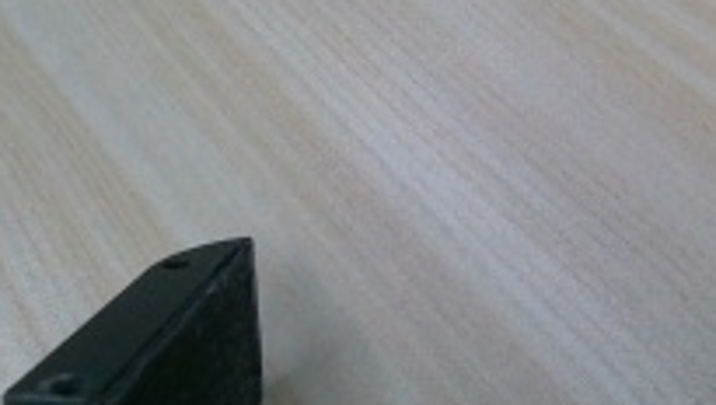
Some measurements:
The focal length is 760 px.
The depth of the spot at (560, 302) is 105 mm.
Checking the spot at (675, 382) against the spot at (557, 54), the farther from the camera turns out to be the spot at (557, 54).
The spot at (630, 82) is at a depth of 124 mm.
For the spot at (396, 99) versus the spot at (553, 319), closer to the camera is the spot at (553, 319).
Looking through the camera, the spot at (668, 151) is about 116 mm away.
